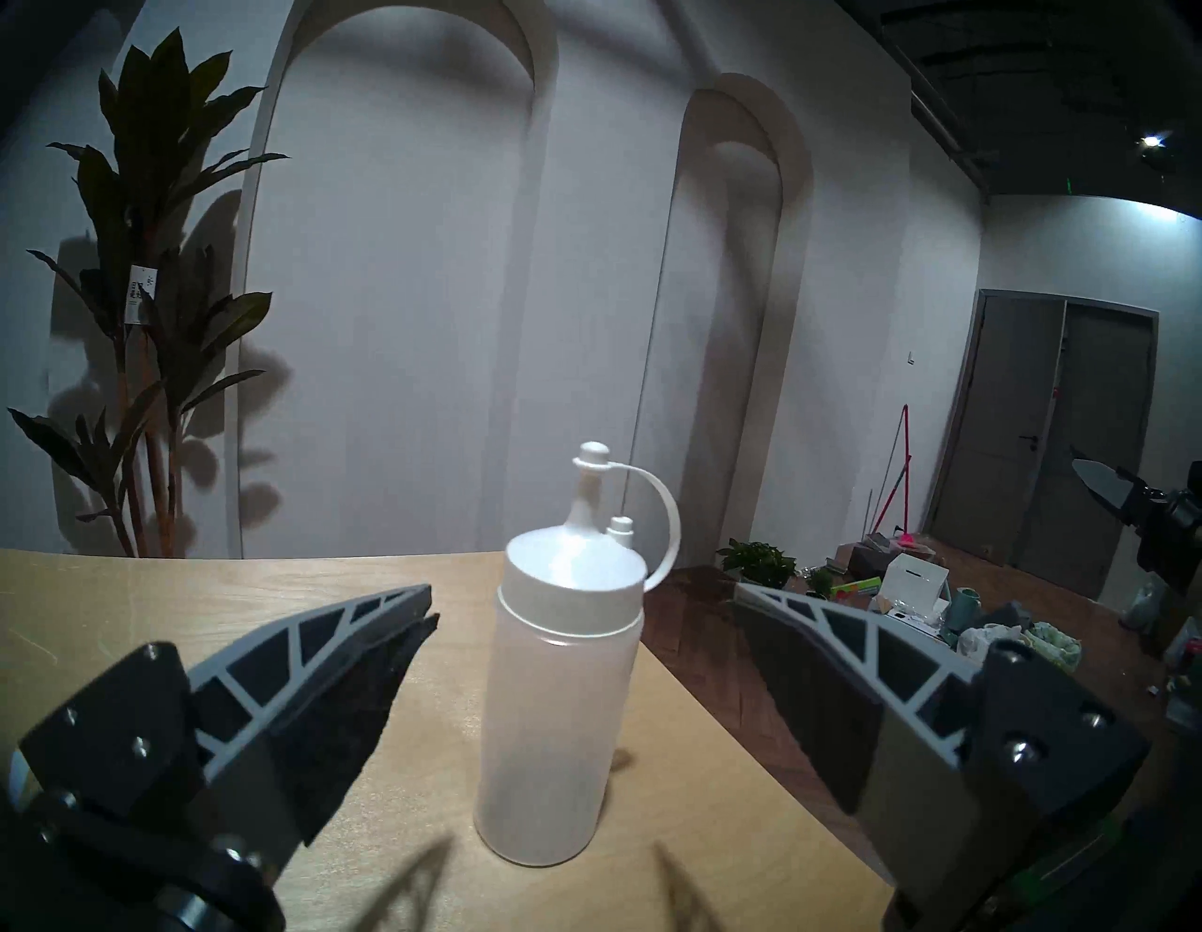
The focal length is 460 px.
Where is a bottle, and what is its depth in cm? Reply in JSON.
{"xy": [574, 584], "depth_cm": 13.3}
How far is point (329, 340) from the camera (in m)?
1.334
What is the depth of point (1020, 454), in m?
3.093
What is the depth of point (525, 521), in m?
1.593
